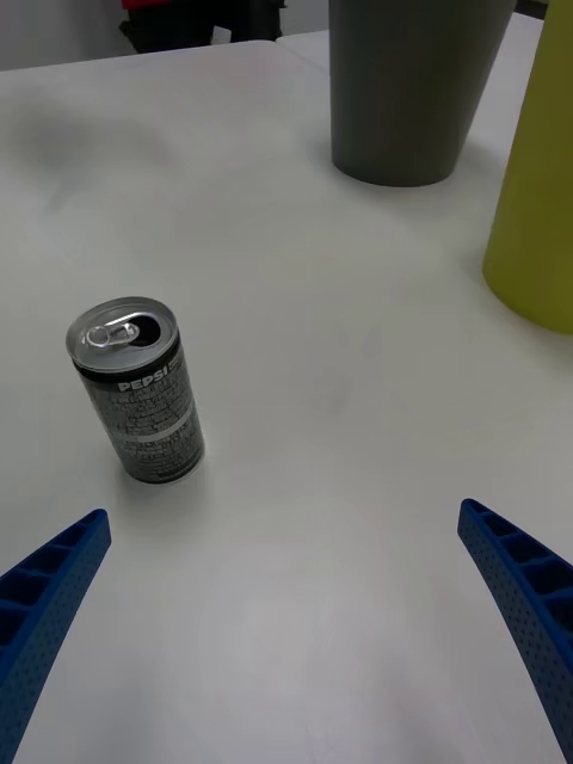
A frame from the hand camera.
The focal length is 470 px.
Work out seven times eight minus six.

50

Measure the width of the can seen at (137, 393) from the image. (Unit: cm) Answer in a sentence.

The breadth of the can seen at (137, 393) is about 4.9 cm.

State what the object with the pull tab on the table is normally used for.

It is normally used to hold a drink.

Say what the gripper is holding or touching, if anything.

The gripper isn't holding or touching anything.

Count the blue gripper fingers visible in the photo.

Two fingers

